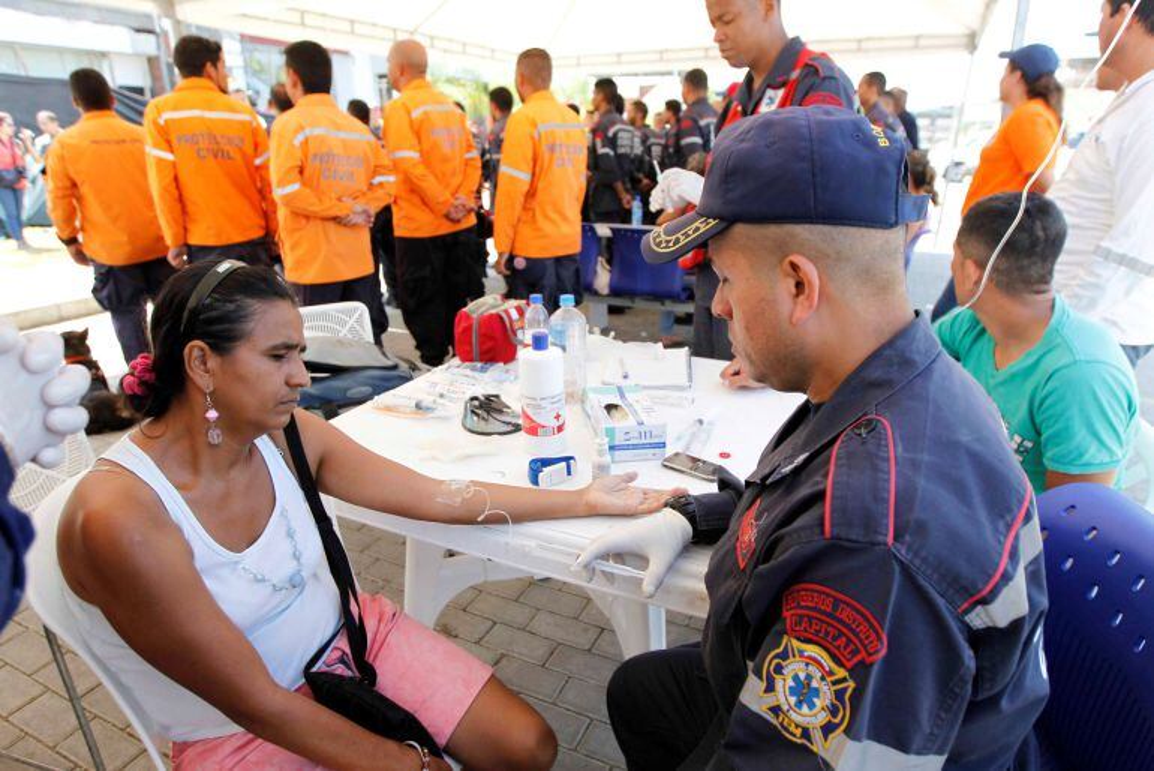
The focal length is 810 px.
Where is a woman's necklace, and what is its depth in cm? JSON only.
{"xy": [295, 560], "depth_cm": 118.8}
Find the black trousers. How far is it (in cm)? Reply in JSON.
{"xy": [436, 287], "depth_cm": 354.0}
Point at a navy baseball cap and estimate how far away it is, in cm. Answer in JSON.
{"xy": [798, 179], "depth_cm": 85.8}
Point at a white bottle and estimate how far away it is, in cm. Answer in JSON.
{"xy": [543, 398], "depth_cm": 137.8}
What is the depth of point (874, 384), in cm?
86.6
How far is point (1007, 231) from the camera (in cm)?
135.7
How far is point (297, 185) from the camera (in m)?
2.802
